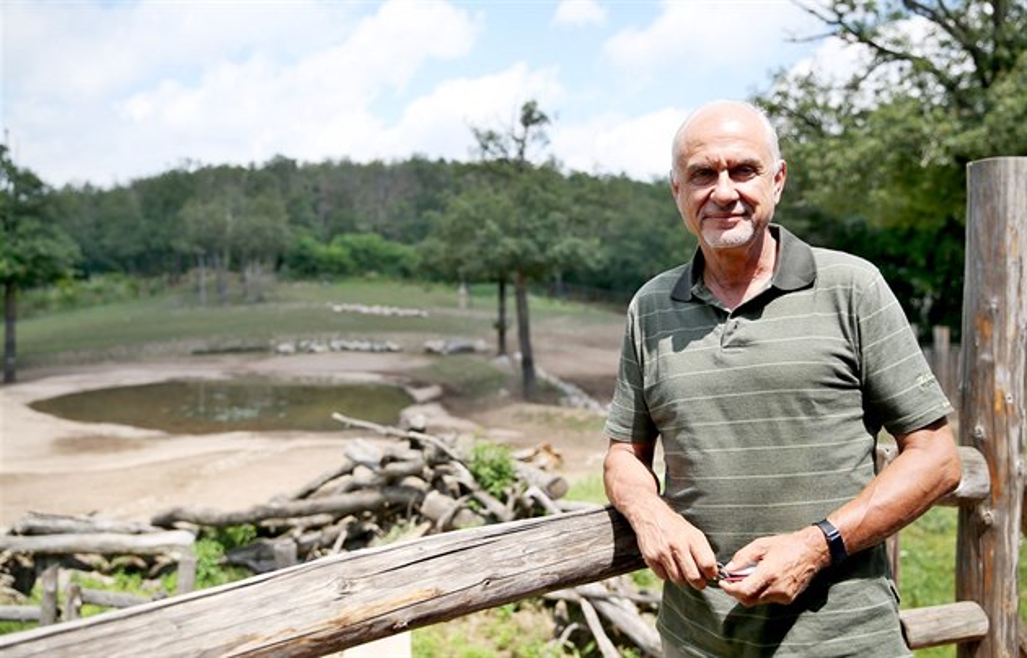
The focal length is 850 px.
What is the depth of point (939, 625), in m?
2.877
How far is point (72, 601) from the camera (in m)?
7.055
